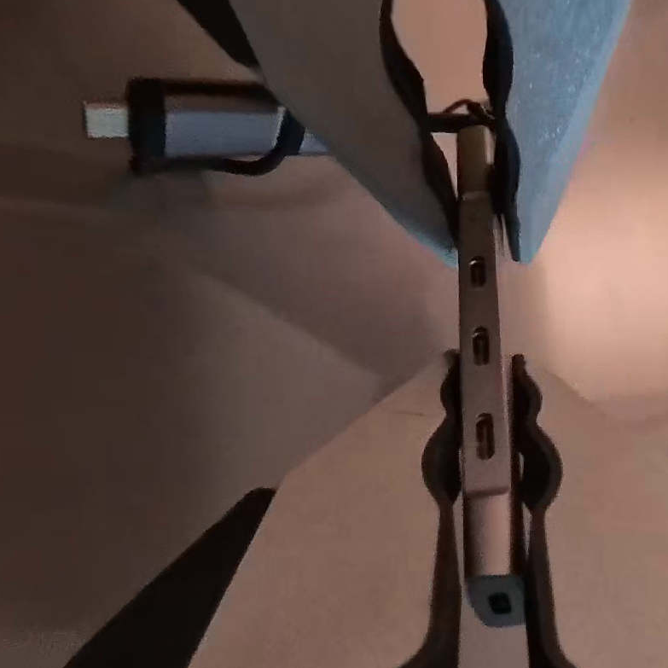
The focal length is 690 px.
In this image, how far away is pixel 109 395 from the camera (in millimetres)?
151

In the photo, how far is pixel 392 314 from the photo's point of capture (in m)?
0.20

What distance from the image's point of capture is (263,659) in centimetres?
7.1

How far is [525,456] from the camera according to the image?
10.6 centimetres

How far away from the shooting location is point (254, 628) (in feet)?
0.25

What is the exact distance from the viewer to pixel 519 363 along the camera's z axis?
4.91 inches
